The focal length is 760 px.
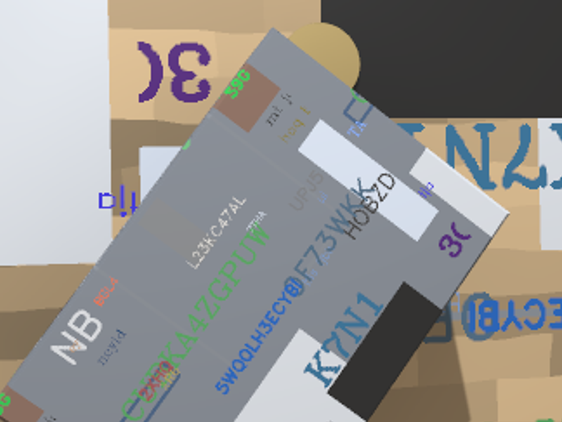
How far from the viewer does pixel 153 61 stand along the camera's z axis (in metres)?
0.189

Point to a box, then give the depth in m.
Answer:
(252, 311), 0.151 m

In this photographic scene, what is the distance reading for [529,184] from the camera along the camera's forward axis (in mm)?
209

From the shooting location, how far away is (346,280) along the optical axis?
15.5 centimetres

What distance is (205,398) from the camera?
5.84 inches

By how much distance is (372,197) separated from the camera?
0.156 meters

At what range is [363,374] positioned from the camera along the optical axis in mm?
155

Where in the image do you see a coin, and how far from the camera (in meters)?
[330,49], 0.196 meters
